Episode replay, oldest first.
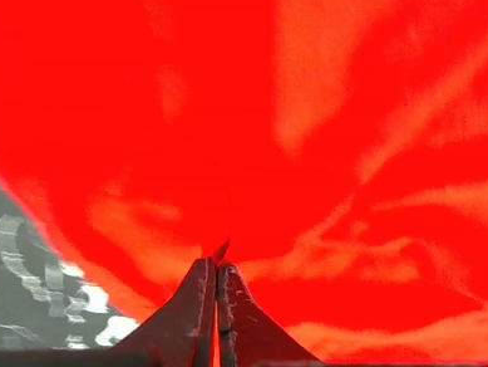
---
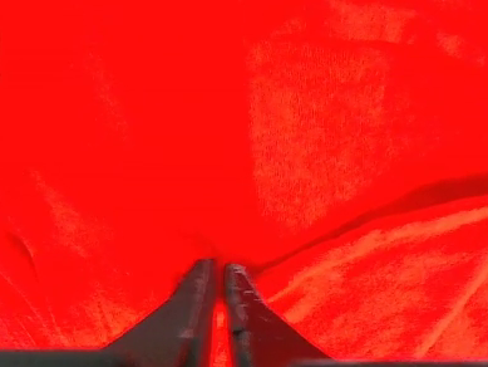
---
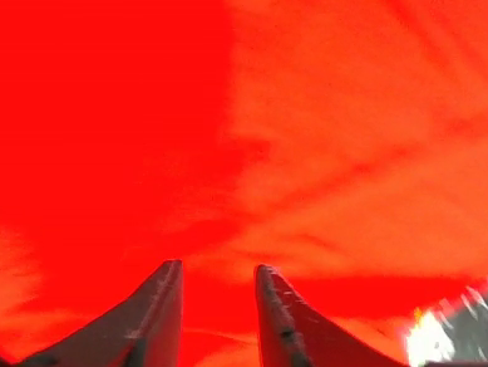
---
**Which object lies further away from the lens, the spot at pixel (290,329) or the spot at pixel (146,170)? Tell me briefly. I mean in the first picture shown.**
The more distant is the spot at pixel (146,170).

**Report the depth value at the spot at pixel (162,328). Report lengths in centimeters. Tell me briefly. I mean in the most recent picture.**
9.5 centimetres.

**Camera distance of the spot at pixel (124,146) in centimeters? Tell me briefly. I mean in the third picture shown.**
The camera is 21.7 centimetres from the spot at pixel (124,146).

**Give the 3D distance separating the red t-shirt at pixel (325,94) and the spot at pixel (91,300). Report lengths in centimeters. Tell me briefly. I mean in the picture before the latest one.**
Looks like 9.5 centimetres.

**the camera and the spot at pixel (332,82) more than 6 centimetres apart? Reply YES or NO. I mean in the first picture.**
YES

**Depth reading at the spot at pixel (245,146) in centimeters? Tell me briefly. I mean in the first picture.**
Depth: 16.5 centimetres.

